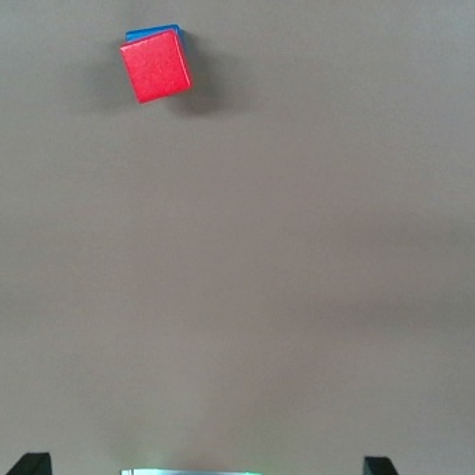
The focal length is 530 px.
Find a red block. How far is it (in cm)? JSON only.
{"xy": [154, 60], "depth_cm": 45.2}
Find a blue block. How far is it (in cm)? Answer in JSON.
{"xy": [142, 33], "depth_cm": 48.9}
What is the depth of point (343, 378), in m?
0.672
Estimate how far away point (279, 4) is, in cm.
52.2
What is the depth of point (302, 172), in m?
0.580
